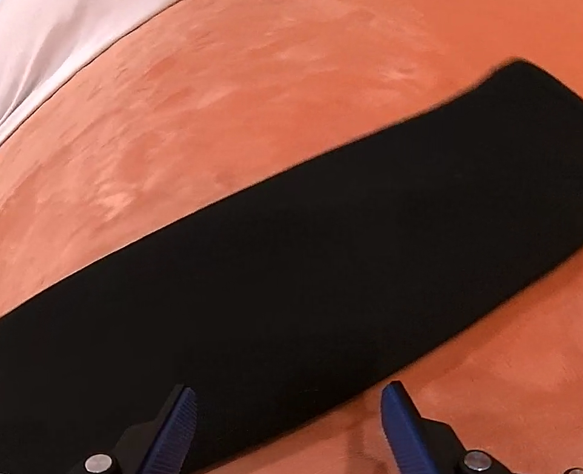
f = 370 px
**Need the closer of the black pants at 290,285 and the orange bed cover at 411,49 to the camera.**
The black pants is closer to the camera.

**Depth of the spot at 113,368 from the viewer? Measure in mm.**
Close to 182 mm.

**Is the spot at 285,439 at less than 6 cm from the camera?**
nope

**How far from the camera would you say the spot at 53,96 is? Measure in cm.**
That's 71.4 cm.

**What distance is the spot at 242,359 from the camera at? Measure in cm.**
Approximately 15.8 cm.

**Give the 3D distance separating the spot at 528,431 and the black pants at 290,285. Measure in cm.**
The distance is about 12.1 cm.

